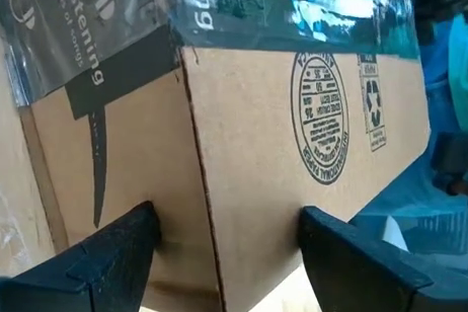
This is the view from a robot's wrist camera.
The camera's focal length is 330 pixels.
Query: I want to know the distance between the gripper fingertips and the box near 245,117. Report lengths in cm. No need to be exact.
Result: 4 cm
